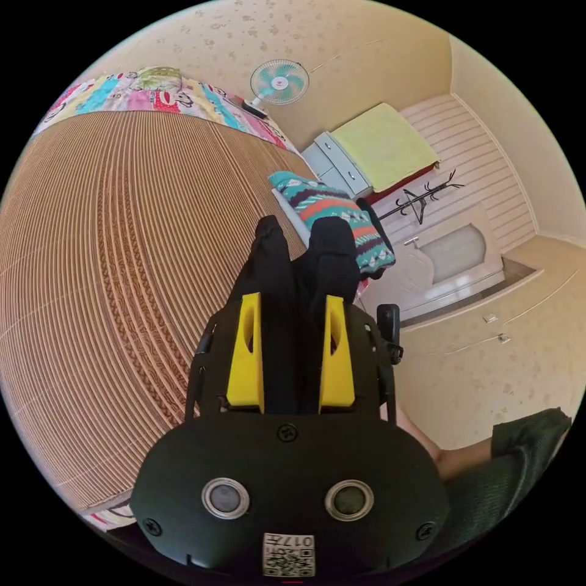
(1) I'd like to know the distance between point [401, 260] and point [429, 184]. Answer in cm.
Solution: around 102.5 cm
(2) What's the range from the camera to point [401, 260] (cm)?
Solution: around 191.3 cm
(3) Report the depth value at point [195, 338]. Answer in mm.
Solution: around 199 mm
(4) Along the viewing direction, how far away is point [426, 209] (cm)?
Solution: around 152.1 cm
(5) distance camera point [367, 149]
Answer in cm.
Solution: around 137.4 cm
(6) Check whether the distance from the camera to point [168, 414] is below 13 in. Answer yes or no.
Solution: yes
